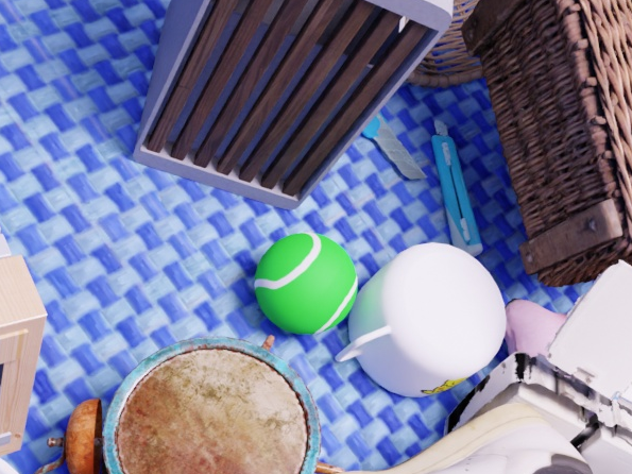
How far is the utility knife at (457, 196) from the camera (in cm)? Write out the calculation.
Edges: (437, 119), (469, 253)
Physical size across the line of sight: about 10.4 cm
Size in the image = sqrt((469 - 437)^2 + (253 - 119)^2) = 138 px
Focal length: about 970 px
Distance = focal length * physical size / size in the image = 970 * 10.4 / 138 = 73.1 cm
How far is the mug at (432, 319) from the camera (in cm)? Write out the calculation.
Edges: (468, 252), (388, 390)
Physical size across the line of sight: about 10.6 cm
Size in the image = sqrt((468 - 388)^2 + (390 - 252)^2) = 160 px
Distance = focal length * physical size / size in the image = 970 * 10.6 / 160 = 64.3 cm
